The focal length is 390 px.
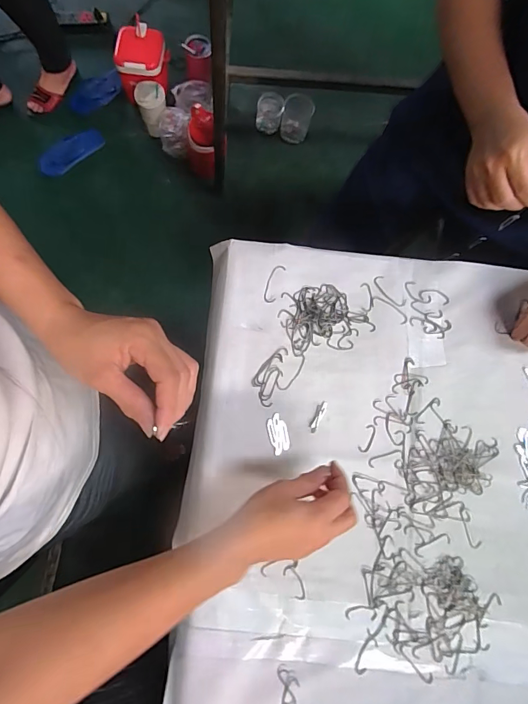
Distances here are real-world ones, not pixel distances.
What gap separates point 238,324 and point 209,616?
32.5cm

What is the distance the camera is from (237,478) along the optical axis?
0.466 metres

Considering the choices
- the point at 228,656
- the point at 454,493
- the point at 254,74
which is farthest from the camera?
the point at 254,74

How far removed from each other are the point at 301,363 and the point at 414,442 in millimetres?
163

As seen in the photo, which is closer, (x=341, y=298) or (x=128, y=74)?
(x=341, y=298)

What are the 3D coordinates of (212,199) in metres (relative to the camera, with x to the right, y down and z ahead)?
(-0.179, -0.534, 1.292)

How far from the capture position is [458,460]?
494 millimetres

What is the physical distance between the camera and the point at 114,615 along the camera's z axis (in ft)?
0.964

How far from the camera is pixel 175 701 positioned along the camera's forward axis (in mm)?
439

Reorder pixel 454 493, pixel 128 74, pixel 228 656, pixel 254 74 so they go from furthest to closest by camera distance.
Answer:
pixel 128 74
pixel 254 74
pixel 454 493
pixel 228 656

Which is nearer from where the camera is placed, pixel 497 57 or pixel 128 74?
pixel 497 57

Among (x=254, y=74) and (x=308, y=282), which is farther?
(x=254, y=74)

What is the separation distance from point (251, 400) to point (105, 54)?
1473mm

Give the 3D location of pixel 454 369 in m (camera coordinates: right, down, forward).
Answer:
(0.236, 0.018, 0.509)

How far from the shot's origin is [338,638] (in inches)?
18.22

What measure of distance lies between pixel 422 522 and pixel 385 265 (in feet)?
1.030

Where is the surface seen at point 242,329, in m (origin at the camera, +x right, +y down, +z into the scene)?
(-0.028, -0.032, 0.484)

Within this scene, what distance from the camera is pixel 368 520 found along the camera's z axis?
47.8cm

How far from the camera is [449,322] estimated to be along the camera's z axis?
0.515 m

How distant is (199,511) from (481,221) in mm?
613

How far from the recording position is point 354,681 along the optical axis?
45.7cm

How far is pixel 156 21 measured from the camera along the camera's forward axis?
134.2 cm

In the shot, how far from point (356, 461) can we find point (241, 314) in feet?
0.731
